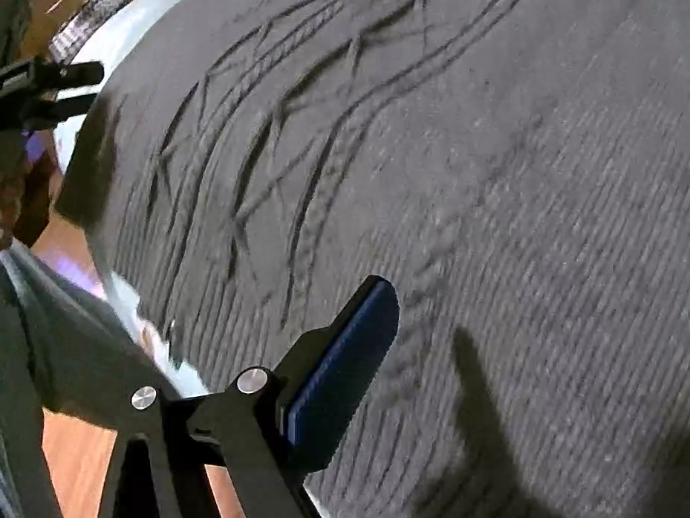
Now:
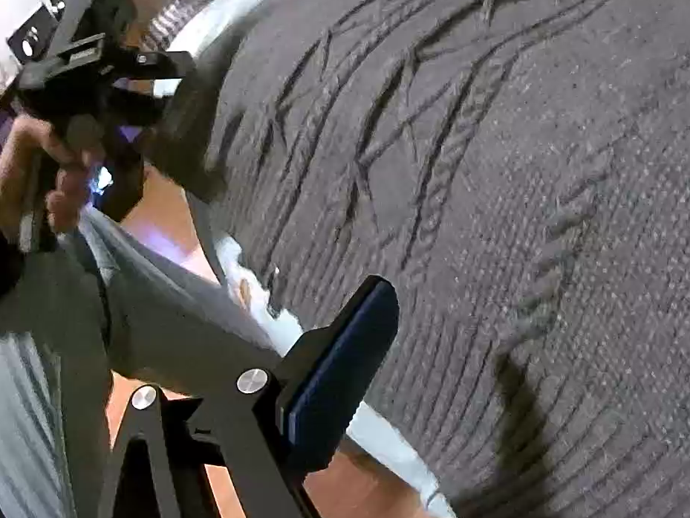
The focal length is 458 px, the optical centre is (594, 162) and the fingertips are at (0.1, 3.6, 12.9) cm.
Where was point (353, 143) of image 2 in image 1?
[229, 198]
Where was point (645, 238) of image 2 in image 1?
[493, 310]
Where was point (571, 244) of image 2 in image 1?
[427, 314]
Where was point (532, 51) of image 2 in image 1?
[389, 109]
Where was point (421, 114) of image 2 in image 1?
[288, 174]
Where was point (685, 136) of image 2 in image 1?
[531, 205]
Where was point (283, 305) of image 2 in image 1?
[182, 357]
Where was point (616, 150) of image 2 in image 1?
[464, 221]
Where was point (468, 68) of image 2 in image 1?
[328, 128]
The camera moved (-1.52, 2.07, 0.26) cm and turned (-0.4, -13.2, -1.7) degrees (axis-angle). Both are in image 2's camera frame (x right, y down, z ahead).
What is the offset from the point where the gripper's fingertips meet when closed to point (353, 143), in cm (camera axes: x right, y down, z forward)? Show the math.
Same point in image 1: (229, 198)
Lens distortion: too large to triangulate
Estimated depth ≈ 19.6 cm
Right of the camera ≈ -11.5 cm
Down from the camera ≈ -0.9 cm
Offset = (right, down, depth) - fingertips = (-11.5, -0.9, 19.6) - (0.1, 3.6, 12.9) = (-11.6, -4.5, 6.7) cm
Between the fingers? no
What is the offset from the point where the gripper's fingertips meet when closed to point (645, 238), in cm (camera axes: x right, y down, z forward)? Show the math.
Same point in image 1: (493, 310)
Lens distortion: too large to triangulate
Estimated depth ≈ 12.7 cm
Right of the camera = (x - centre x) · depth / focal length = (645 - 594) · 12.7 / 458 = 1.4 cm
Down from the camera = (y - centre y) · depth / focal length = (238 - 162) · 12.7 / 458 = 2.1 cm
Offset = (right, down, depth) - fingertips = (1.4, 2.1, 12.7) - (0.1, 3.6, 12.9) = (1.3, -1.5, -0.2) cm
Between the fingers? maybe
